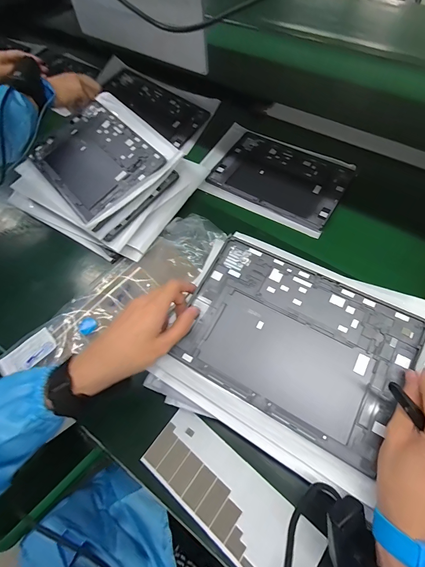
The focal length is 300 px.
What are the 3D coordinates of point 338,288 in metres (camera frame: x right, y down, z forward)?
(0.152, 0.005, 0.356)

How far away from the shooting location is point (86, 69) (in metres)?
0.843

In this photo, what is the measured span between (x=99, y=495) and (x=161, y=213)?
1.593ft

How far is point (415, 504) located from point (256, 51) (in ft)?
3.900

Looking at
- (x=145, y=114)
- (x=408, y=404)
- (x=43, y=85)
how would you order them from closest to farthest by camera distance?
(x=408, y=404)
(x=43, y=85)
(x=145, y=114)

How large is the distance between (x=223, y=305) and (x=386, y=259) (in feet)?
0.994

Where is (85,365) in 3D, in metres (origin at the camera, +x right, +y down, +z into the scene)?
(-0.129, 0.081, 0.336)

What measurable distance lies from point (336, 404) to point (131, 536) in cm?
39.4

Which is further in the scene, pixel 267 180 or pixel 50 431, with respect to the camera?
pixel 267 180

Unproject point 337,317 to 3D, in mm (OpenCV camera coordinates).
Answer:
(146, 38, 348)

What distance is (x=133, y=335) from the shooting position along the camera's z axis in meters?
0.339

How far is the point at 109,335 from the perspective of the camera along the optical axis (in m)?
0.348

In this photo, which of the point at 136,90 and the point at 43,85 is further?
the point at 136,90

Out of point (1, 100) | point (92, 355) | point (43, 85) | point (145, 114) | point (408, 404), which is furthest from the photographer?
point (145, 114)

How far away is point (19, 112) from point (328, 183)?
560 millimetres

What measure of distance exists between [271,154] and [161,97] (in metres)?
0.314

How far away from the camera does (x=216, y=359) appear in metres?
0.362

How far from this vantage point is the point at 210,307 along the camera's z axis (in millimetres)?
380

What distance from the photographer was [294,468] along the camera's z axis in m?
0.321

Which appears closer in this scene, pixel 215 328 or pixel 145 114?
pixel 215 328

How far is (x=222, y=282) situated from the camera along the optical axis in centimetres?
38.8

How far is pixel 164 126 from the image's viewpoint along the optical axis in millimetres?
668

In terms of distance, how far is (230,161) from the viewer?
2.005 ft
